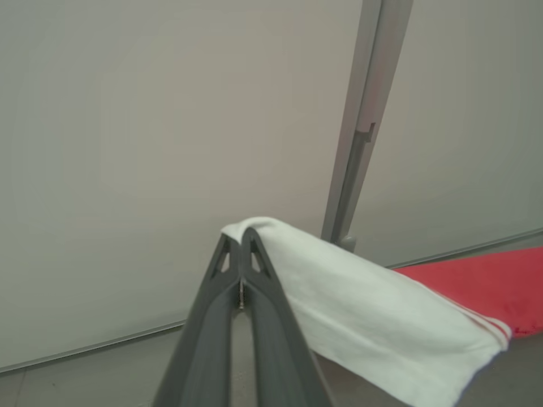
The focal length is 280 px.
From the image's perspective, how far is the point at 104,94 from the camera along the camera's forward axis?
0.293 m

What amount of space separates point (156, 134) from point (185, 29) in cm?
12.0

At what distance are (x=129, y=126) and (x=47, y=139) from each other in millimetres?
92

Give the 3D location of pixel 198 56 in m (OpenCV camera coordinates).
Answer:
(-0.082, -0.166, 0.309)

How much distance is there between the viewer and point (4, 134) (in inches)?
10.78

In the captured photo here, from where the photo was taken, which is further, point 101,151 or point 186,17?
point 101,151

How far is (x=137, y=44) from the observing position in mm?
282

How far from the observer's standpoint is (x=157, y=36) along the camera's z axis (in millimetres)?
285

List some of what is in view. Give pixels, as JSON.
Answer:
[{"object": "grey metal post", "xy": [365, 124]}]

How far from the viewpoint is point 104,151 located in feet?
1.053

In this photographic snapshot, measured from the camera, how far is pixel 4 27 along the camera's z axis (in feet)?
0.769

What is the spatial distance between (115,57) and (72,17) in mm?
50

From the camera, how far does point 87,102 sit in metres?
0.291

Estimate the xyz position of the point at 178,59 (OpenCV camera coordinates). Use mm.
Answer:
(-103, -160, 303)

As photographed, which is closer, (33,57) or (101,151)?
(33,57)

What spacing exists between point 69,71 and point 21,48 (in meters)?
0.044

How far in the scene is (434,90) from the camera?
41.8cm
